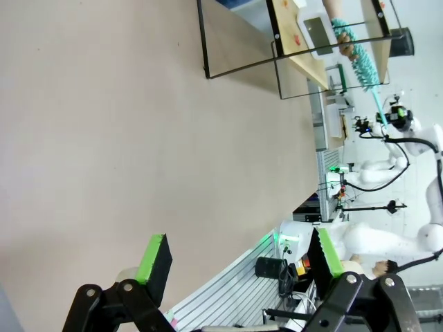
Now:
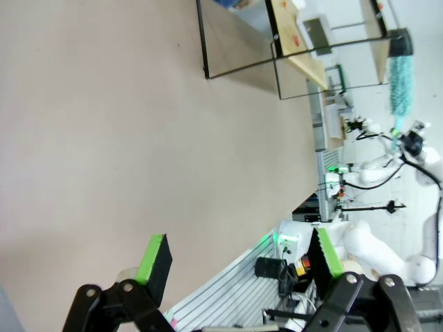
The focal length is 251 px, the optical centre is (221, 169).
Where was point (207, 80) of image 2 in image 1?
[207, 80]
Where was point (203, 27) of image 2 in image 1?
[203, 26]
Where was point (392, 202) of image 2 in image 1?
[393, 202]
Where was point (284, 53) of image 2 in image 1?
[285, 52]
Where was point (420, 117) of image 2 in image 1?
[421, 117]
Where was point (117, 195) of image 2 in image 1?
[117, 195]
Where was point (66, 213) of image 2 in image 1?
[66, 213]
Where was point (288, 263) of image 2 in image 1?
[289, 263]
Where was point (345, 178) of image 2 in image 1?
[345, 178]
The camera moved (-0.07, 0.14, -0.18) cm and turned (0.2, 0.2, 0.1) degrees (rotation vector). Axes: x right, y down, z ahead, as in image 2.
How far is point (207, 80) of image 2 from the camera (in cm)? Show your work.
In image 1: (207, 80)
Lens distortion: too large to triangulate
Estimated depth ≈ 47.1 cm
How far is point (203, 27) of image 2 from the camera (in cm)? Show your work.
In image 1: (203, 26)
Lens distortion: too large to triangulate
Estimated depth ≈ 46.3 cm
